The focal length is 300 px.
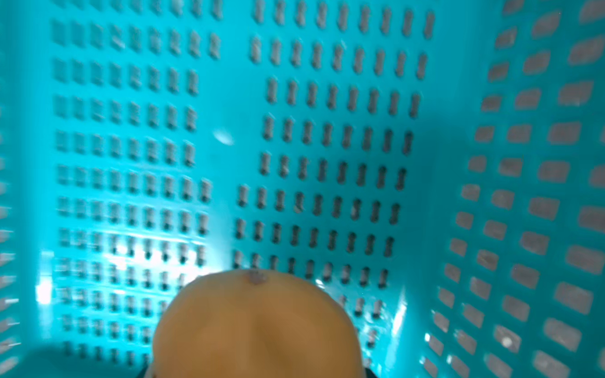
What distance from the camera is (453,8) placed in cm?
13.8

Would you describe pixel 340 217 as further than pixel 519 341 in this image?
Yes

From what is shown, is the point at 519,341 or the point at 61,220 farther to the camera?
the point at 61,220

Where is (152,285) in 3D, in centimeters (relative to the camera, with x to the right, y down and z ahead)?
(-7.9, 4.8, 14.7)

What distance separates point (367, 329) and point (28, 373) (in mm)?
184

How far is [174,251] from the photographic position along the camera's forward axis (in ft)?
0.476

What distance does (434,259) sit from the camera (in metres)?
0.149

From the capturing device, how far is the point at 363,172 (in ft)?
0.485

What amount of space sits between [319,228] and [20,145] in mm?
154

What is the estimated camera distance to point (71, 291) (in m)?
0.145

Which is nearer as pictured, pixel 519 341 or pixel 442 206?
pixel 519 341

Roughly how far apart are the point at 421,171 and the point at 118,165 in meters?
0.144

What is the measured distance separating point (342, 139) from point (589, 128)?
7.9cm

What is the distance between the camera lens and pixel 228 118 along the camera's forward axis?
13.8cm

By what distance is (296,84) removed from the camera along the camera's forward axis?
0.139 meters

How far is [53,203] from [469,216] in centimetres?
19.9

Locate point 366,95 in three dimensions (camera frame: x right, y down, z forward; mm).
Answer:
(27, -38, 141)

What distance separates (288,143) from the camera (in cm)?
14.1

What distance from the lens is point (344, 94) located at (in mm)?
141

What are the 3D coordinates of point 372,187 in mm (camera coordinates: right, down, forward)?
(31, 0, 147)

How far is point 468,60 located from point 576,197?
0.212 ft
